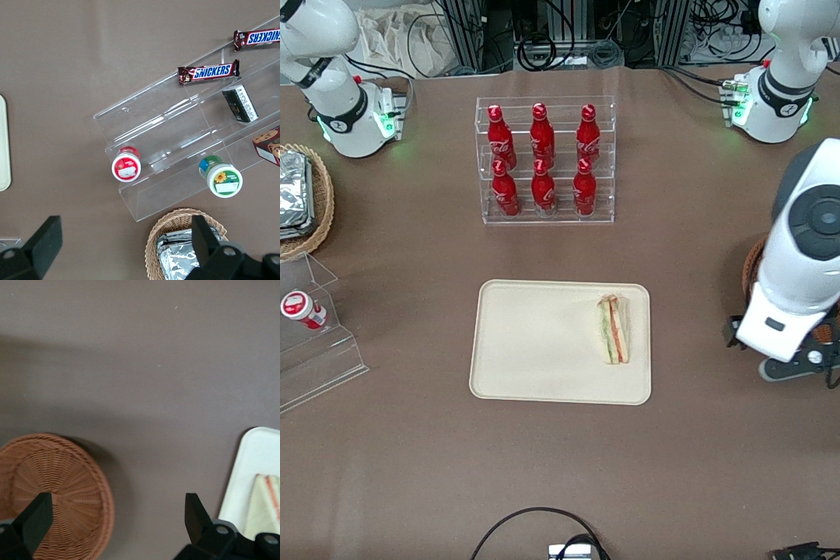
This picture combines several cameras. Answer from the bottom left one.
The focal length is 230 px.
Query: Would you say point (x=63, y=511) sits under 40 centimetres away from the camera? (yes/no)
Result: No.
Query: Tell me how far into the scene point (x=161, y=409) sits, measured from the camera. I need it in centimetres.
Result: 44.8
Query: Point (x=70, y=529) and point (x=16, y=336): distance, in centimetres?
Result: 43.6
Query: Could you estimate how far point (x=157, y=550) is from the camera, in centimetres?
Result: 47.0
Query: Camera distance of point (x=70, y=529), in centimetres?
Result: 48.5
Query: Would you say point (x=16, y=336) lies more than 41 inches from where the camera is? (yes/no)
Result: No.
